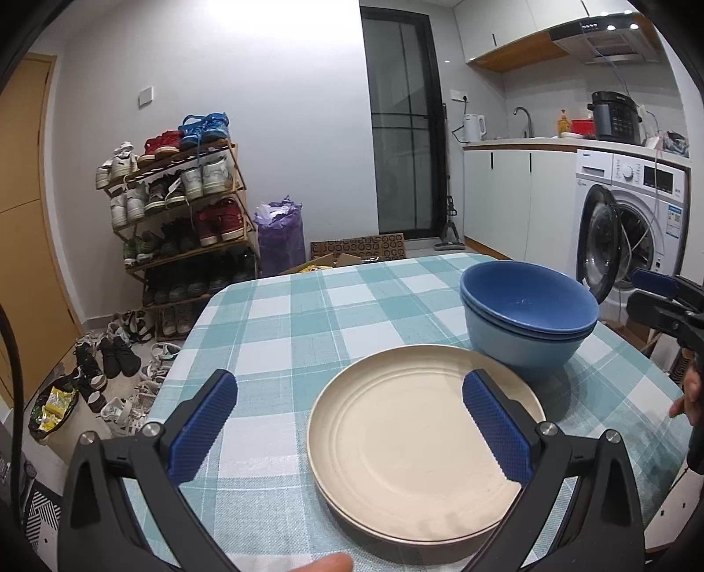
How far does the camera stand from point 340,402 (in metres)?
0.233

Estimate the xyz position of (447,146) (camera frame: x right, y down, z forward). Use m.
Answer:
(0.785, -1.173, 1.842)

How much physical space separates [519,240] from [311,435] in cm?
177.8

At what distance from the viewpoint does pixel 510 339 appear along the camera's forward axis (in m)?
0.203

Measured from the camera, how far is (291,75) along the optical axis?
3.236 feet

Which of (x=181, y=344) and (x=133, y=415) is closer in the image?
(x=133, y=415)

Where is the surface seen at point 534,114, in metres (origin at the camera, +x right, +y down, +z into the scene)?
(1.482, -1.432, 1.428)

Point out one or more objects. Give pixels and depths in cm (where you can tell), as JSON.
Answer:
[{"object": "teal-and-white checked cloth", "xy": [286, 317], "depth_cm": 44.1}, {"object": "shoe rack", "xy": [175, 211]}, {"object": "purple bag", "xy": [281, 237], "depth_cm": 100.2}, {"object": "washing machine", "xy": [634, 229]}]

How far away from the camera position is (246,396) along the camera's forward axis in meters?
0.278

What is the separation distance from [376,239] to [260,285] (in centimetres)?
91.0

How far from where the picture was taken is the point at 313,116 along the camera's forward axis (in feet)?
3.619

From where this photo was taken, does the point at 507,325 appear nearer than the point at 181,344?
Yes

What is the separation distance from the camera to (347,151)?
1.207 m

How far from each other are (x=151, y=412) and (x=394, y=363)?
0.299m

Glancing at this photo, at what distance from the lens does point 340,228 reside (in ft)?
4.487

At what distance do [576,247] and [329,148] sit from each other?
1.292 m

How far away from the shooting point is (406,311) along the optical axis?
17.02 inches

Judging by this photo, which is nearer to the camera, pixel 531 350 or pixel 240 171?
pixel 531 350
